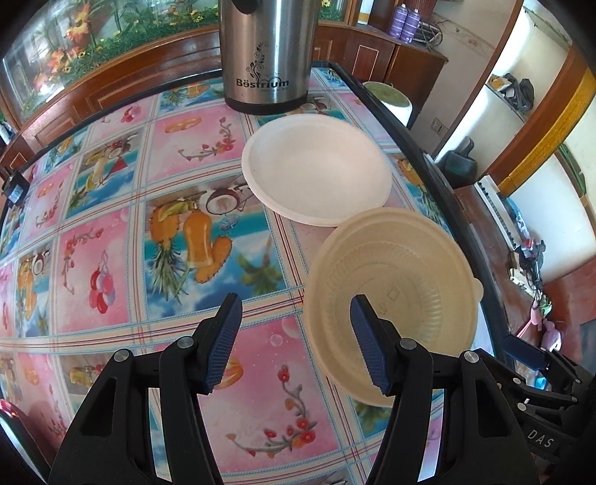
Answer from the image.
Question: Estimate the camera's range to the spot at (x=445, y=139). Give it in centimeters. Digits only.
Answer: 87.6

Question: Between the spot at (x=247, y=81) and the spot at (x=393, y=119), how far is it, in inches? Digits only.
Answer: 8.5

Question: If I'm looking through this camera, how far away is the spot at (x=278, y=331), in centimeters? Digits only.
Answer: 16.5

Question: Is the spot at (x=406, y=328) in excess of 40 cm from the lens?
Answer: No

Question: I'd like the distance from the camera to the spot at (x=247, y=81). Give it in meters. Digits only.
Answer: 0.218

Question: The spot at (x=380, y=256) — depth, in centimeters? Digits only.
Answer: 18.5

